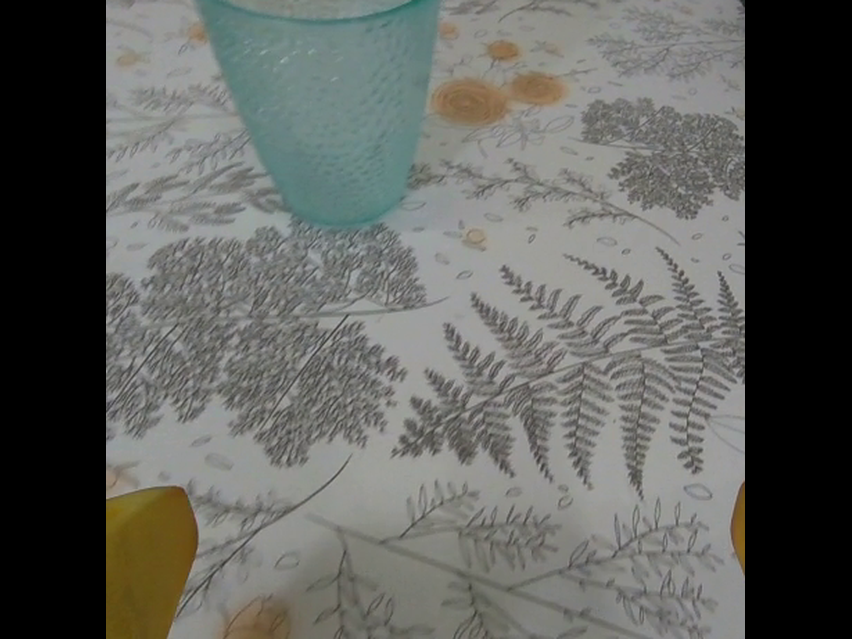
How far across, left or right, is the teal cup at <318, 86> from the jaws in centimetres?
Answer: Left by 4.2 cm.
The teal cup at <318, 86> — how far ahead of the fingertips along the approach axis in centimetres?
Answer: Approx. 10.5 cm.
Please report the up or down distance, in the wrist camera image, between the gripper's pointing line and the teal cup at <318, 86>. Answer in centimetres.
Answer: Up by 6.3 cm.
